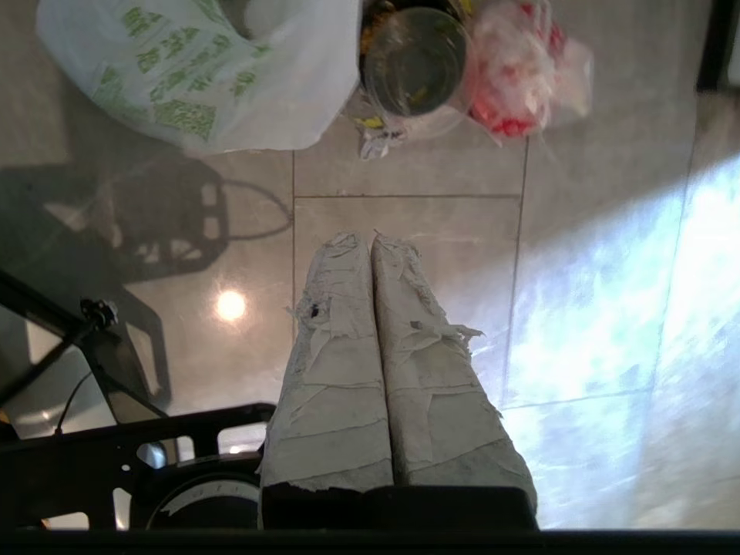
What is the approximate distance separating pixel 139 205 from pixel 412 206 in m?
0.420

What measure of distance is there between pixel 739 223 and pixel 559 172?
46.2 cm

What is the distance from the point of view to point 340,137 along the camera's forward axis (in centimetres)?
76.5

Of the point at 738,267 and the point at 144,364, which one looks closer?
the point at 144,364

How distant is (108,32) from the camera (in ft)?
1.615

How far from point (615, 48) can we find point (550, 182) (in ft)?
0.826

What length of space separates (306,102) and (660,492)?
1199mm

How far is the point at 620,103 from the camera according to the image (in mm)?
925

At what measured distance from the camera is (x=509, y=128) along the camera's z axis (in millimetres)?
823

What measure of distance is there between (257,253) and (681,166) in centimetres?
82.1

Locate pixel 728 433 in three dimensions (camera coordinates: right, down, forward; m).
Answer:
(0.816, 0.359, 1.210)

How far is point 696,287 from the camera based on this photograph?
1080 millimetres

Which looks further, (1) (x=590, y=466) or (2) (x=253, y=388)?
(1) (x=590, y=466)

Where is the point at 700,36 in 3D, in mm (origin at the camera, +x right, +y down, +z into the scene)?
(594, -436, 954)

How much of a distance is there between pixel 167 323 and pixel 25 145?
30.8 cm

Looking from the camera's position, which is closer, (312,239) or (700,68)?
(312,239)

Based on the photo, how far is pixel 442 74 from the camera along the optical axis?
716 mm

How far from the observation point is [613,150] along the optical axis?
0.939 m

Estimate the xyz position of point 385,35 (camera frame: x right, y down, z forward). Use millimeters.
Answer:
(18, -327, 675)

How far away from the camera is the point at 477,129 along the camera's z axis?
0.839 m

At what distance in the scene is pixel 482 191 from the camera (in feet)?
2.838
